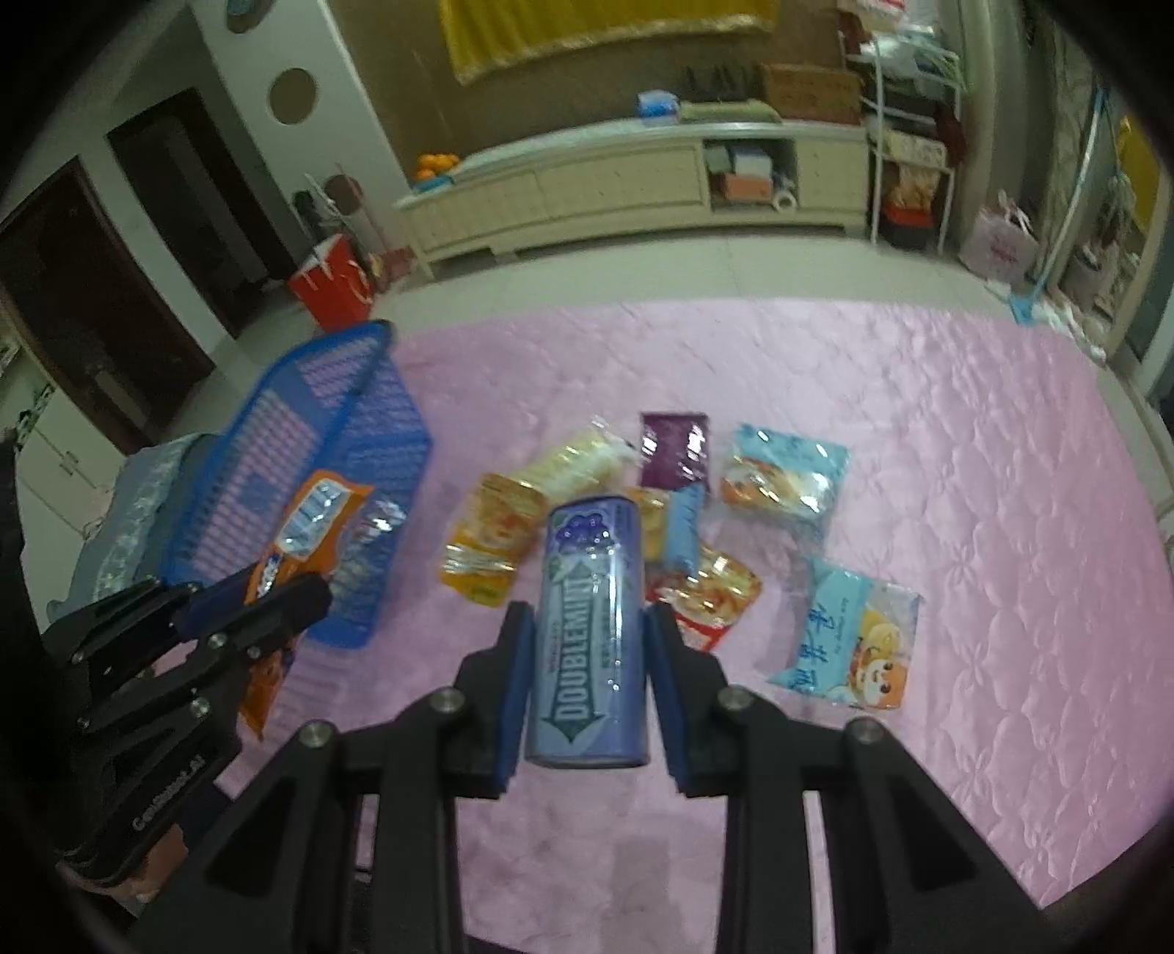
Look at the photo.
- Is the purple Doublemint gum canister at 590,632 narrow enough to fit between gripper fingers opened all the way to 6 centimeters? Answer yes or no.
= yes
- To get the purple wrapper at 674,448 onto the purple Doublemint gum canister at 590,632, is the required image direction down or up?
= down
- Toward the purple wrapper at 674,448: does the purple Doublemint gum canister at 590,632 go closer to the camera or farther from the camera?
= farther
